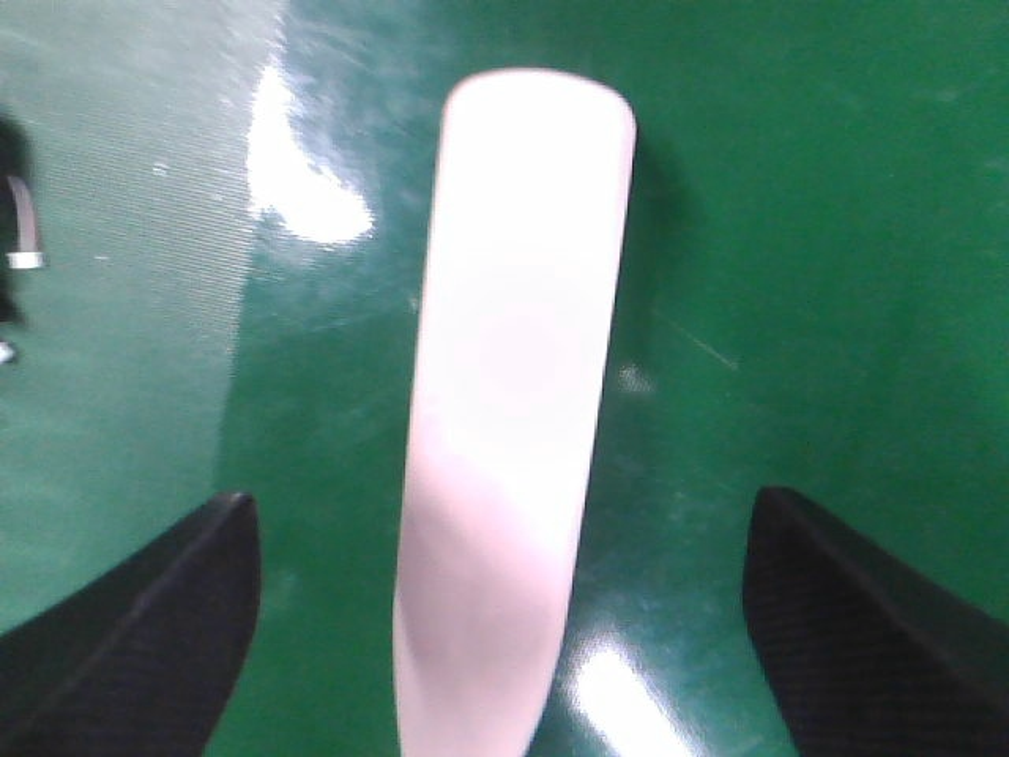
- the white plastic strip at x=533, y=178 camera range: 15.2 centimetres.
